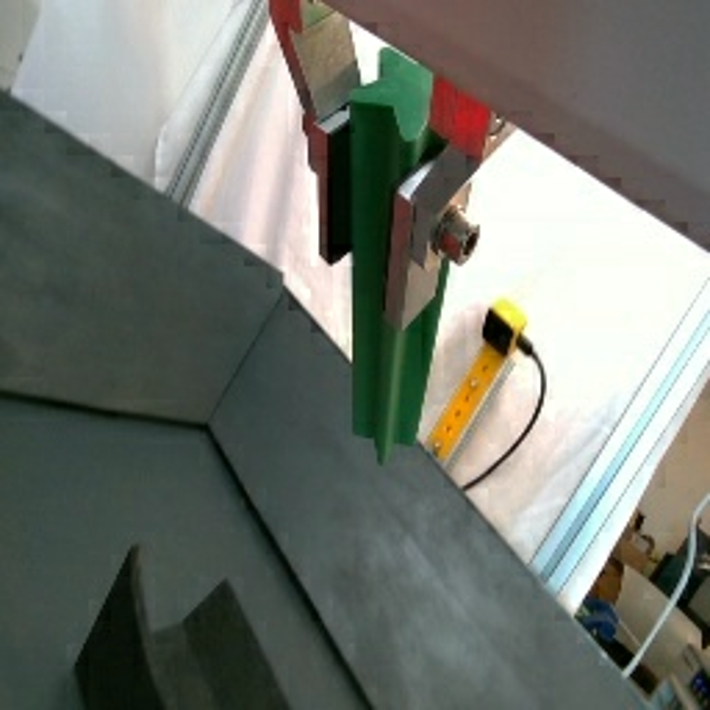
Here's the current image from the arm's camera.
Report the depth value at the fixture seen at <167, 644>. Tell me briefly. -> It's 0.308 meters away.
How far back from the lens is the yellow tape measure seen at <472, 384>? Tell me briefly. -> Its depth is about 0.592 meters.
How much farther away does the point at <245, 680> sit than the point at <339, 162>? Tell me briefly. -> 0.186 meters farther.
Is the point at <428, 489> further back in the scene than the point at <567, 658>? -> Yes
Give me the range from the camera to the point at <531, 228>. Tell me briefly. -> I'd estimate 0.639 meters.
What distance separates the point at <436, 447> from the camera? Tell me briefly. -> Estimated at 0.599 meters.
